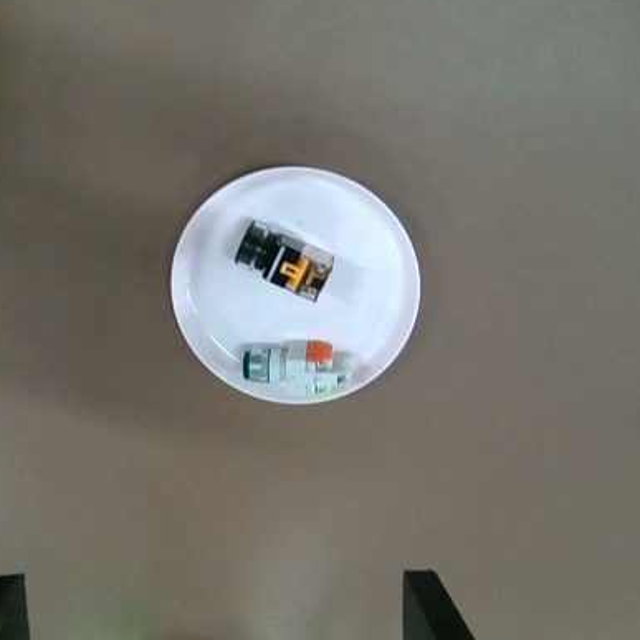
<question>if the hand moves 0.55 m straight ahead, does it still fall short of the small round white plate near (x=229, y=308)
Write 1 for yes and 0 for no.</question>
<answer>0</answer>
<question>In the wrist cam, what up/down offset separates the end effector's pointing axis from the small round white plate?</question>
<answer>Up: 0.054 m</answer>
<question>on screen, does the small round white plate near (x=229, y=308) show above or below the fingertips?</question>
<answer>Above</answer>
